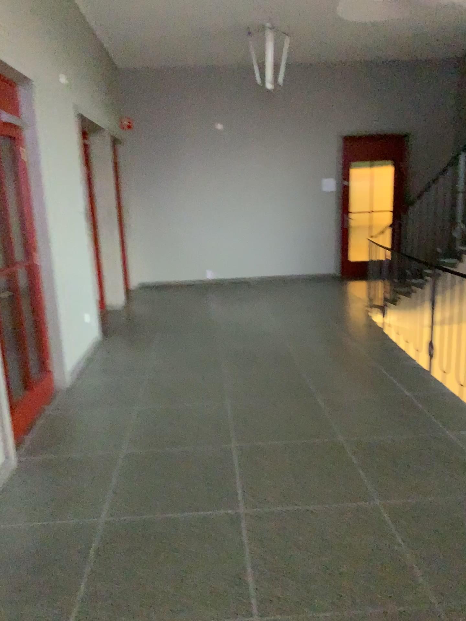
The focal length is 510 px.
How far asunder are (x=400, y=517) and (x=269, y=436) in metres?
1.04

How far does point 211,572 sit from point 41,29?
398 centimetres

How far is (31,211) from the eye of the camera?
3.76 metres

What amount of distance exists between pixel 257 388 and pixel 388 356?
141cm

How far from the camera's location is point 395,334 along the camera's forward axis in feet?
16.2

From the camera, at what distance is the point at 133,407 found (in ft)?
12.7

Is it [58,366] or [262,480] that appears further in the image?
[58,366]

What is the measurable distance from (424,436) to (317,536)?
1253 mm

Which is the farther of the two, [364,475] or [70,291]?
[70,291]

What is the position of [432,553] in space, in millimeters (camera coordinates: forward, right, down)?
(2223, 864, 1078)

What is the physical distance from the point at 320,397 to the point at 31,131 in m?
2.91

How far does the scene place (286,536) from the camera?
7.76ft

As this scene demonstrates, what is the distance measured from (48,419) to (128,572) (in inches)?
69.4

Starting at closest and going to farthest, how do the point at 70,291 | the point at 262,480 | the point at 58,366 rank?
the point at 262,480
the point at 58,366
the point at 70,291

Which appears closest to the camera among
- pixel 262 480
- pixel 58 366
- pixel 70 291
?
pixel 262 480

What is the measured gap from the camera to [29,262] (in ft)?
12.0

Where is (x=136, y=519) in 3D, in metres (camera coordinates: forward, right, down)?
(2.52, -0.47, 1.06)

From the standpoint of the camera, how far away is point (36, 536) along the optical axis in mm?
2406

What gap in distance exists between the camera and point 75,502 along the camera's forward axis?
2.67m

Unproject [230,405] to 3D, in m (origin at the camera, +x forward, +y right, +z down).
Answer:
(3.85, -0.01, 0.76)

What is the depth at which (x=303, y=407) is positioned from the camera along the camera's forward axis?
3768mm

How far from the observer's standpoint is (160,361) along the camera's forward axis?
488cm
